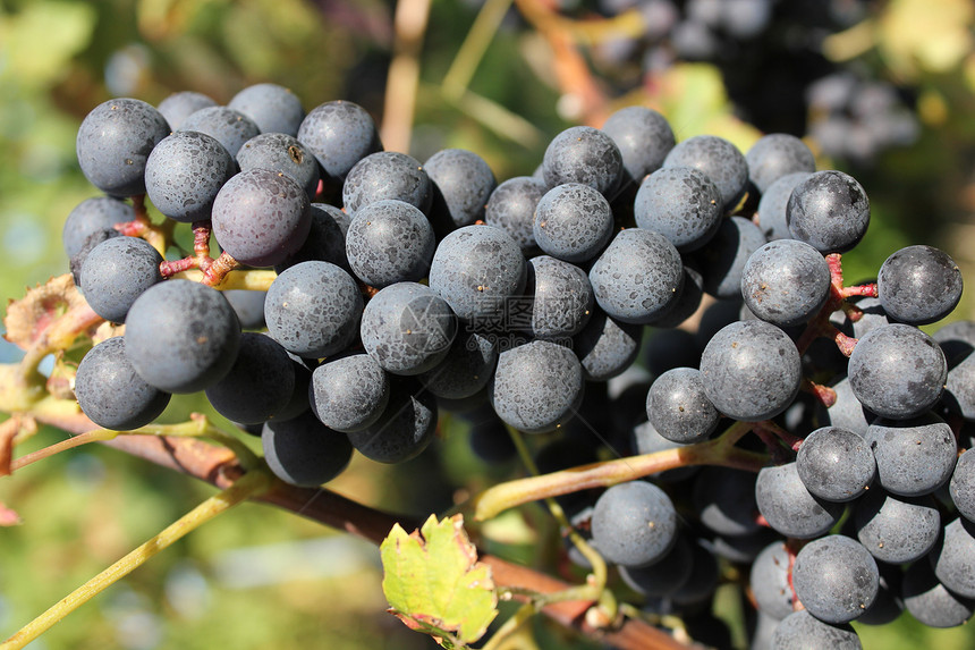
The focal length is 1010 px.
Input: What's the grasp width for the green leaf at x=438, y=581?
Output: 19 mm
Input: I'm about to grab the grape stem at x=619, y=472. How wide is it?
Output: 3 mm
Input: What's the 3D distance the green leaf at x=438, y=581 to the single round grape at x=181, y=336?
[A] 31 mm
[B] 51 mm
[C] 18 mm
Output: B
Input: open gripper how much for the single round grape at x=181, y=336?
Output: 13 mm
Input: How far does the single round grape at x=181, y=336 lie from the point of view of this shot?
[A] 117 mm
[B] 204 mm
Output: A
